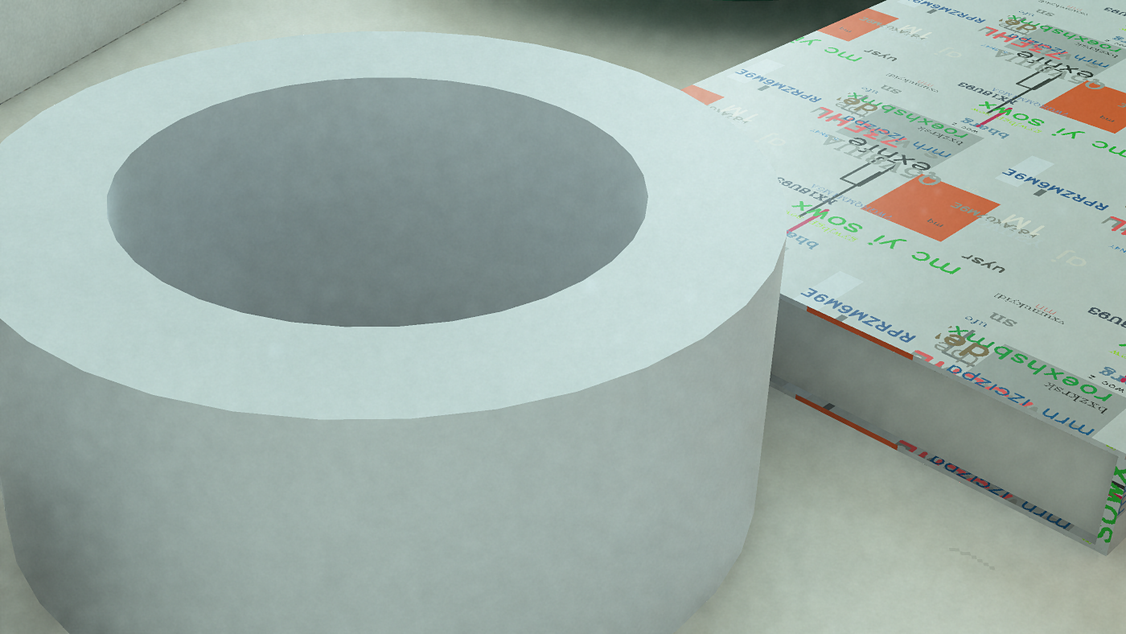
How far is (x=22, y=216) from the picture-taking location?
224 mm

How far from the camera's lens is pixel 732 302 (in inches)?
8.29

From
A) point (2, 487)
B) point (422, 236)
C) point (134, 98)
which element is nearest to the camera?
point (2, 487)

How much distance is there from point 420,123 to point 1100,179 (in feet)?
0.43

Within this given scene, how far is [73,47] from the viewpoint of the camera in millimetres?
384

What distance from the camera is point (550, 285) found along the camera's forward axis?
277 mm

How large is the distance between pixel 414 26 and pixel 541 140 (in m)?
0.16

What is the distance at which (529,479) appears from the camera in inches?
7.73

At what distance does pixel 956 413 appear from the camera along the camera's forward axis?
0.845ft

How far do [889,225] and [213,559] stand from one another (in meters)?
0.14

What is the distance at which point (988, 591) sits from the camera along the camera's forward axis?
238 millimetres

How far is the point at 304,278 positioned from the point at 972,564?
12.0 centimetres

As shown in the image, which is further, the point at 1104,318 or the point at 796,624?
the point at 1104,318

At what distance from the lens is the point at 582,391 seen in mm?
193

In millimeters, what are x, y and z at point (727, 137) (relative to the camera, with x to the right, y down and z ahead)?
(25, -27, 252)

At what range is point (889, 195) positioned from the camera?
0.30 meters

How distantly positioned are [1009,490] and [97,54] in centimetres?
24.2

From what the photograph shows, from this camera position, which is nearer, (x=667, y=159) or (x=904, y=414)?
(x=667, y=159)

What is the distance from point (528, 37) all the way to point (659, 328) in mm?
217

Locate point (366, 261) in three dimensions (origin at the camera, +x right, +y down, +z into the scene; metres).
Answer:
(-0.034, -0.009, 0.285)

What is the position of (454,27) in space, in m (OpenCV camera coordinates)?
(-0.027, -0.072, 0.413)

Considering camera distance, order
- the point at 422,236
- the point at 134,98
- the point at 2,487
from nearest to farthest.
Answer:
the point at 2,487 → the point at 134,98 → the point at 422,236

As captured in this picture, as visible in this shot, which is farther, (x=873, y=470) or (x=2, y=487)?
(x=873, y=470)
